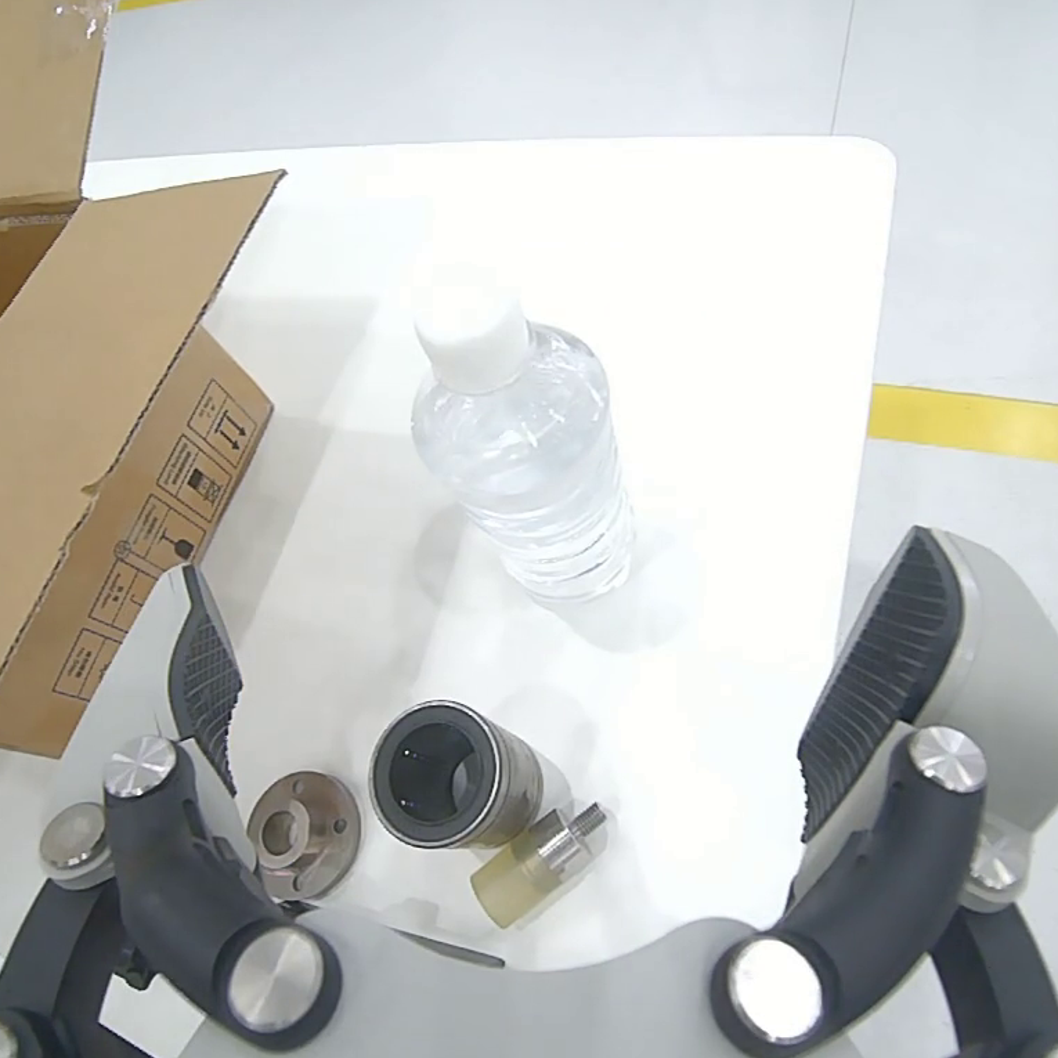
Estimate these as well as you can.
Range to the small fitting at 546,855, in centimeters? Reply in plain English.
Measured from the camera, the small fitting at 546,855 is 25.7cm away.
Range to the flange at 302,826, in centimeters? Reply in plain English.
Measured from the camera, the flange at 302,826 is 28.7cm away.
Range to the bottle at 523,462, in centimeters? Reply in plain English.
Measured from the camera, the bottle at 523,462 is 20.8cm away.
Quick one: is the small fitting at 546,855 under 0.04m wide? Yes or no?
yes
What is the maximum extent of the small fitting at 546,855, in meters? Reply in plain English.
The true length of the small fitting at 546,855, not its pixel size, is 0.059m.
